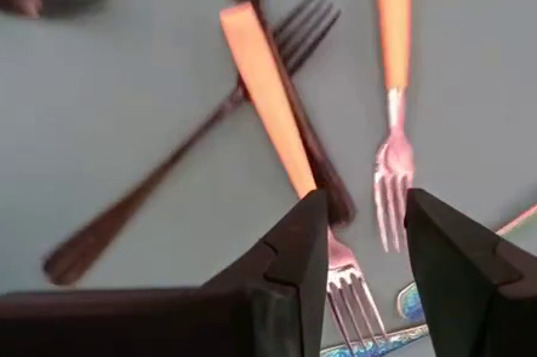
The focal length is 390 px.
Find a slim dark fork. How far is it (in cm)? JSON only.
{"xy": [300, 33], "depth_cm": 22.9}
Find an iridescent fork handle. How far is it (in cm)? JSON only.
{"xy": [411, 332], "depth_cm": 23.0}
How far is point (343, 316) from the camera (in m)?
0.23
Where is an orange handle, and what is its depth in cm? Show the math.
Location: (255, 59)
Endpoints: (255, 106), (285, 94)
Size in pixels = √((285 − 255)² + (106 − 94)²) = 32 px
True size ≈ 1.7 cm
Depth = focal length × true size / size in pixels = 390 × 1.7 / 32 = 20.7 cm
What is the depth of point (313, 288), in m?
0.08
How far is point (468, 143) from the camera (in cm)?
24.1
